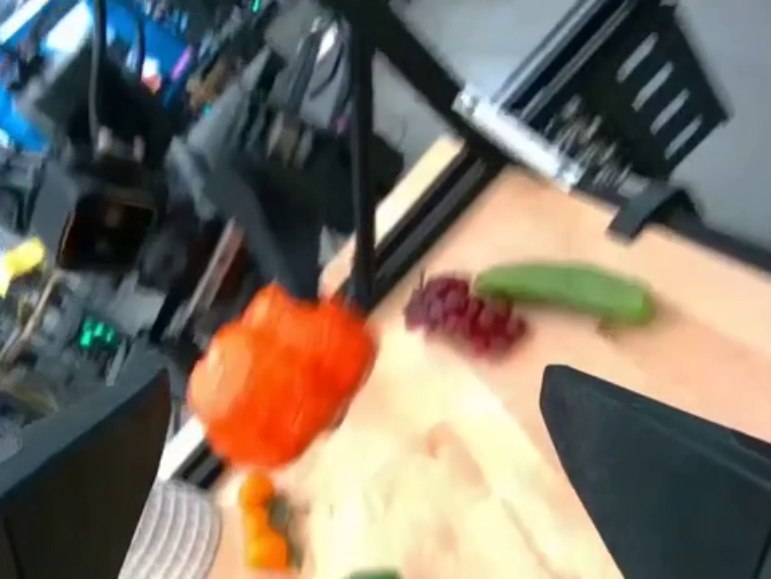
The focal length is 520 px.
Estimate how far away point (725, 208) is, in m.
1.244
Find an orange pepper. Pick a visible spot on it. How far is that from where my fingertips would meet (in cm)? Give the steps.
Where the fingertips would meet: pixel (363, 385), depth ≈ 11.0 cm
Orange pepper: pixel (278, 370), depth ≈ 18.8 cm
Forward = object depth − fingertip depth = 18.8 − 11.0 = 7.8 cm
Right of the fingertips ≈ -2.3 cm
Down from the fingertips ≈ 0.8 cm
Straight-line distance = √(forward² + right² + down²) = √(7.8² + (-2.3)² + 0.8²) = 8.2 cm
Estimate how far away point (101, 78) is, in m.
0.270
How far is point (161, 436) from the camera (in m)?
0.093
